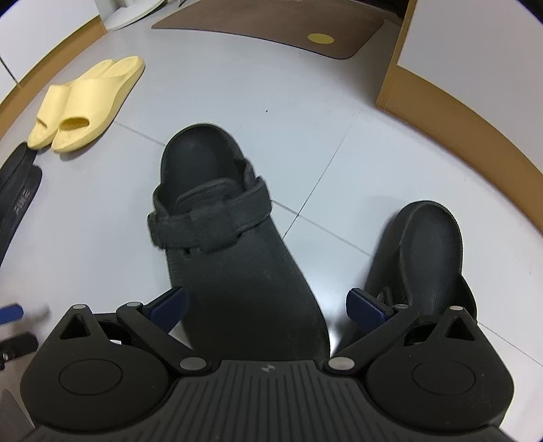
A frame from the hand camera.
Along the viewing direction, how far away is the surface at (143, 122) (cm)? Roughly 33.3 cm.
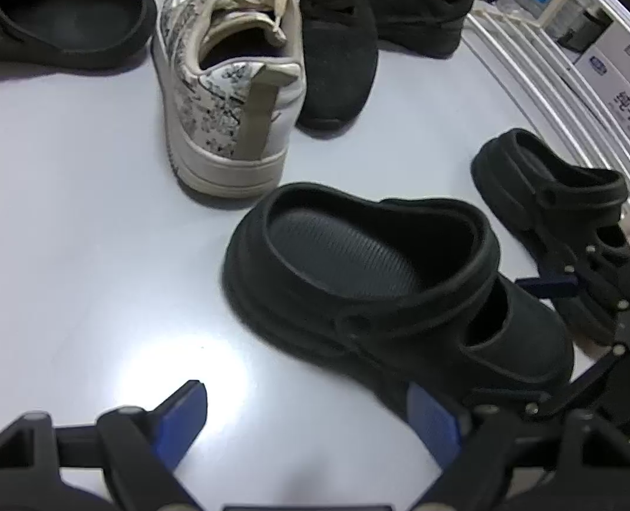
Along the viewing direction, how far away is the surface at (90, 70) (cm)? Roughly 34.4 cm.
